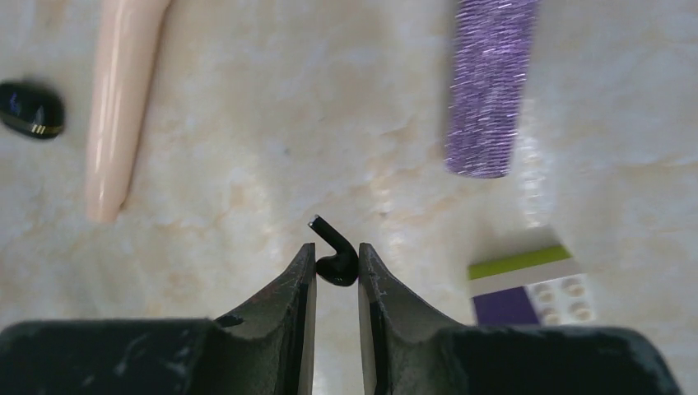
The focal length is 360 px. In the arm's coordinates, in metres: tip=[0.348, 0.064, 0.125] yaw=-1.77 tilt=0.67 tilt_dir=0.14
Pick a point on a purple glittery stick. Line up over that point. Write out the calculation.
Purple glittery stick: pixel (493, 20)
Going straight down, the gripper lands at: (339, 248)
Gap right in the picture ~ 0.059 m
Gap up in the picture ~ 0.101 m
Picture right, in the arm's axes = (cos(yaw), sin(yaw)) = (cos(-1.77), sin(-1.77)) = (-0.198, -0.980)
Picture up, in the arm's axes = (-sin(yaw), cos(yaw)) = (0.980, -0.198)
Move = gap right * picture right + gap up * picture up = 0.059 * (-0.198, -0.980) + 0.101 * (0.980, -0.198) = (0.087, -0.078) m
New position = tip + move = (0.348, 0.064) + (0.087, -0.078) = (0.435, -0.014) m
Length of the move = sqrt(0.087**2 + (-0.078)**2) = 0.117 m
Already lined up (within 0.02 m)? 0.117 >= 0.02, so no
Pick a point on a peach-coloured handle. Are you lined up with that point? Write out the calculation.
Peach-coloured handle: pixel (132, 16)
Going straight down, the gripper lands at: (339, 248)
Gap right in the picture ~ -0.158 m
Gap up in the picture ~ 0.114 m
Picture right, in the arm's axes = (cos(yaw), sin(yaw)) = (cos(-1.77), sin(-1.77)) = (-0.198, -0.980)
Picture up, in the arm's axes = (-sin(yaw), cos(yaw)) = (0.980, -0.198)
Move = gap right * picture right + gap up * picture up = -0.158 * (-0.198, -0.980) + 0.114 * (0.980, -0.198) = (0.143, 0.132) m
New position = tip + move = (0.348, 0.064) + (0.143, 0.132) = (0.491, 0.196) m
Length of the move = sqrt(0.143**2 + 0.132**2) = 0.195 m
Lined up (within 0.02 m)? 0.195 >= 0.02, so no
